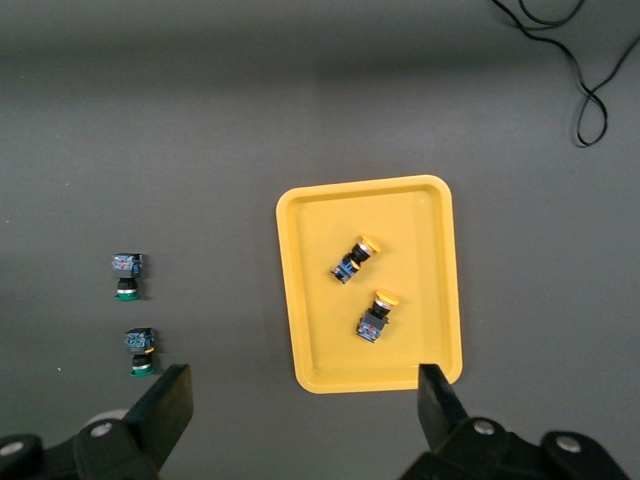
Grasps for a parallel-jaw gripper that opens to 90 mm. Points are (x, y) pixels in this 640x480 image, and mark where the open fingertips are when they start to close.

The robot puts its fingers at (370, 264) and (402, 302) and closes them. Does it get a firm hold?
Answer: No

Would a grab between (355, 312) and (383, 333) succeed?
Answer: Yes

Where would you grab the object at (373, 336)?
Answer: [[360, 304], [390, 322]]

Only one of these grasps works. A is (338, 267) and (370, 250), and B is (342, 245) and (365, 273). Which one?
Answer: B

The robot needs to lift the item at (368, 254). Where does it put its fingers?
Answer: [[343, 247], [365, 269]]

